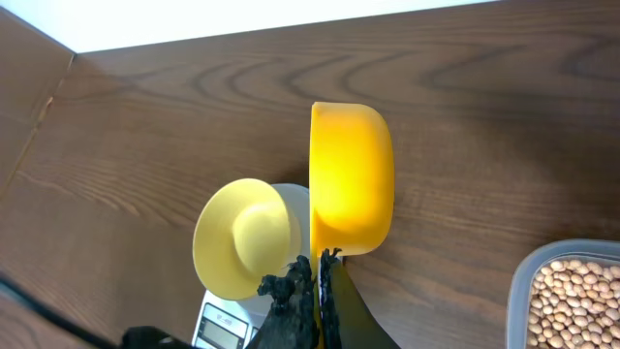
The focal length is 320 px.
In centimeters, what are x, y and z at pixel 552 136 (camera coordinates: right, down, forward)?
(23.2, -3.5, 29.4)

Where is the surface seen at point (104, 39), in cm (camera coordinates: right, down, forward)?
(-47.2, -31.0, 72.4)

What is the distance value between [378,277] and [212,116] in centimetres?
35.4

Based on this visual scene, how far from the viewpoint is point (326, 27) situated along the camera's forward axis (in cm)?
46.5

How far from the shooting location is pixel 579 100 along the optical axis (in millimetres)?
295

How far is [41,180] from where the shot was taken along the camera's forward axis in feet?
2.25

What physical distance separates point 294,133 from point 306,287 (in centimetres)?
35.6

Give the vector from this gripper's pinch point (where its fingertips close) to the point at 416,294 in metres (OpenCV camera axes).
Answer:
(0.105, 0.081, 0.205)

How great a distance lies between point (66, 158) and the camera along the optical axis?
2.206 feet

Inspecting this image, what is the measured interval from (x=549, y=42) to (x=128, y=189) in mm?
626

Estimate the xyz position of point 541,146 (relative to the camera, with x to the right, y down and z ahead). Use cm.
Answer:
(22.2, -2.5, 29.5)

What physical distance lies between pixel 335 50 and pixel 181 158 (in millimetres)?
293

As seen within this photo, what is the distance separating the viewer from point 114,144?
0.61 m

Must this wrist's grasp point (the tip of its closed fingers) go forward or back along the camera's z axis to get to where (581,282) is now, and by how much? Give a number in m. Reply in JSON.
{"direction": "forward", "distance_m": 0.118}

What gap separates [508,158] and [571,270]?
0.399ft

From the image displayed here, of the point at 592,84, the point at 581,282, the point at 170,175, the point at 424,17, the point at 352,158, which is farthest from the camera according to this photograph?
the point at 170,175

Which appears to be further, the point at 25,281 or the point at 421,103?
the point at 25,281

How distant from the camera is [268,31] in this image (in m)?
0.52

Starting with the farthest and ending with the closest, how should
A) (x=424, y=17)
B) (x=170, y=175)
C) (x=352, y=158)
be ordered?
1. (x=170, y=175)
2. (x=424, y=17)
3. (x=352, y=158)

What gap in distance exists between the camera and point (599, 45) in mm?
304

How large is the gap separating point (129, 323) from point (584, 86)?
61.3 cm

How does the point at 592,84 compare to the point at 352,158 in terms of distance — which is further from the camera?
the point at 592,84

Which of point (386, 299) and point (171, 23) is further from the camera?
point (171, 23)

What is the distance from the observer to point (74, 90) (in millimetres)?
765

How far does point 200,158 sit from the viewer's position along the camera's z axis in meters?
0.49

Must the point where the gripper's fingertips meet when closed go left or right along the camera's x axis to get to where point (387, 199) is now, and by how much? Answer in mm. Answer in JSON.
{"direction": "right", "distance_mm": 26}

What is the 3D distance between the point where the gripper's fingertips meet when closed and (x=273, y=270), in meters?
0.24
